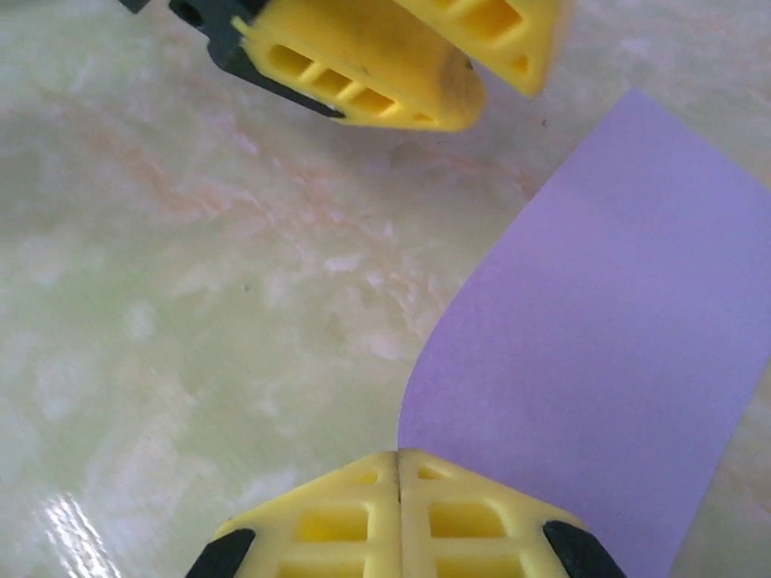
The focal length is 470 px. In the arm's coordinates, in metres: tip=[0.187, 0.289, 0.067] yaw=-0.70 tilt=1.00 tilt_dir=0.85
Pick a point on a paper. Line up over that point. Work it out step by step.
Paper: at (587, 373)
Going straight down, the gripper lands at: (394, 512)
Error right in the image: about 0.068 m
Error up in the image: about 0.042 m
Image right, in the arm's axes = (cos(yaw), sin(yaw)) = (cos(-0.70), sin(-0.70)) = (0.765, -0.644)
Image up, in the arm's axes = (-sin(yaw), cos(yaw)) = (0.644, 0.765)
Move = error right * image right + error up * image up = 0.068 * (0.765, -0.644) + 0.042 * (0.644, 0.765) = (0.079, -0.012) m
Goal = tip + move = (0.187, 0.289) + (0.079, -0.012) = (0.266, 0.277) m
Distance to move = sqrt(0.079^2 + (-0.012)^2) = 0.080 m
Lined up before moving (within 0.02 m)? 0.080 >= 0.02, so no
